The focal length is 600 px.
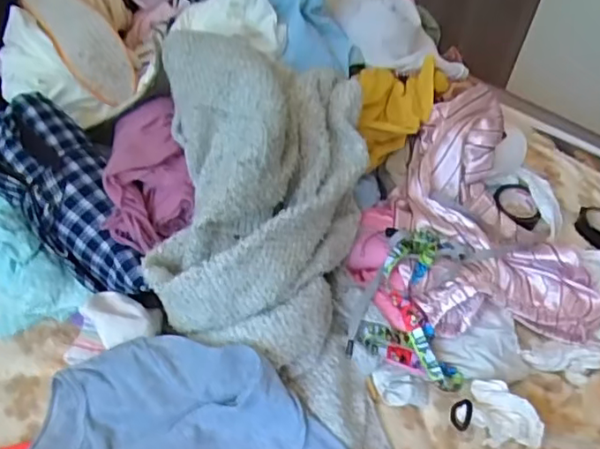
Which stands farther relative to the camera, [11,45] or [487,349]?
[11,45]

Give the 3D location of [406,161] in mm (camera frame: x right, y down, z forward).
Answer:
(137, -81, 786)

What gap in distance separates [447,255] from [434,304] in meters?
0.07

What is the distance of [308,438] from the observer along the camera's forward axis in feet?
1.86

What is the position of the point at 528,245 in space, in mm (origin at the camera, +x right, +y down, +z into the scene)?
(287, 27, 763)

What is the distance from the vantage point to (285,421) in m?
0.57

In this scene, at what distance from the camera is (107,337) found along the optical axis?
59.1cm

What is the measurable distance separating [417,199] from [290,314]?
260 mm

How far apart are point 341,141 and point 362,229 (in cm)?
10.2

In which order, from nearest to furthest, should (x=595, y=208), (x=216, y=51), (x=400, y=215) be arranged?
(x=216, y=51)
(x=400, y=215)
(x=595, y=208)

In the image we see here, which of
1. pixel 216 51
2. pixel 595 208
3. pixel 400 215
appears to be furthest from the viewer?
pixel 595 208

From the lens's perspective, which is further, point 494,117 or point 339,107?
point 494,117

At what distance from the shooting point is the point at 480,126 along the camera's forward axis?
774mm

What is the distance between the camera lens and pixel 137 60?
819 millimetres

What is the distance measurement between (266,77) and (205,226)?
166 mm

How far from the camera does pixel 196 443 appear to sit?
55.8 centimetres

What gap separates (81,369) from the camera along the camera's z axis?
1.843 feet

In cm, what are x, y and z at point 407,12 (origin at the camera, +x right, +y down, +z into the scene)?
(14.8, -29.2, 84.7)

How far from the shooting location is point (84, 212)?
0.61m

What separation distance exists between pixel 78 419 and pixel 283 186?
299 mm

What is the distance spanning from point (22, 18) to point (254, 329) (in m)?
0.51

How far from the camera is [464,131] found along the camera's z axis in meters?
0.76

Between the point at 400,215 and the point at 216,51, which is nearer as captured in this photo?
the point at 216,51
